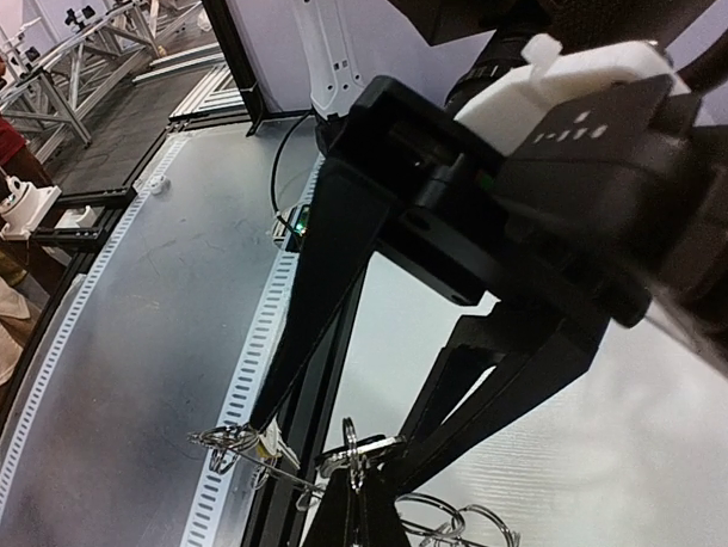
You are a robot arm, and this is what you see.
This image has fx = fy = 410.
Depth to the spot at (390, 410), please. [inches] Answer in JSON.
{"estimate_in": 16}
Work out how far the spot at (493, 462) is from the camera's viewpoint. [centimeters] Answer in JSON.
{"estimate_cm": 34}
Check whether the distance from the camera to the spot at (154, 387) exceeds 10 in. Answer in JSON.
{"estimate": true}
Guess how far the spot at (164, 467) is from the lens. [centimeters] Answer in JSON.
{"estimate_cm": 39}
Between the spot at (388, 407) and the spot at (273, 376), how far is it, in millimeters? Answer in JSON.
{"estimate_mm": 318}
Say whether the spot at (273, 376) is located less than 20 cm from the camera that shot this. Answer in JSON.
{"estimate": true}
